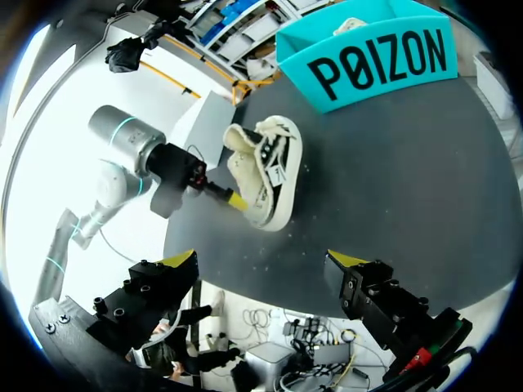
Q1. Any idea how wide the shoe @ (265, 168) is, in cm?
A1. Around 12.5 cm across.

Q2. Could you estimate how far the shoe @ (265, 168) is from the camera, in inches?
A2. Its depth is about 11.5 in.

